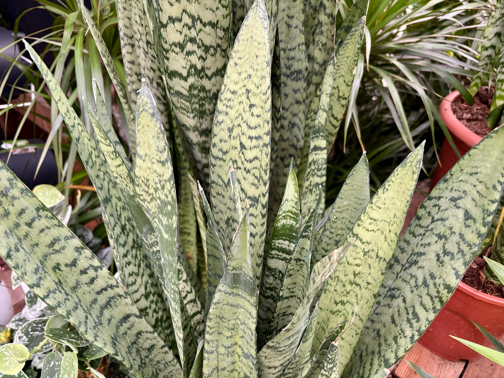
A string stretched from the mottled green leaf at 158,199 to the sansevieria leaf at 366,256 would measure 0.237m.
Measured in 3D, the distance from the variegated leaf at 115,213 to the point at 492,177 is 0.402m.
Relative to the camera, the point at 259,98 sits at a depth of 0.560m.
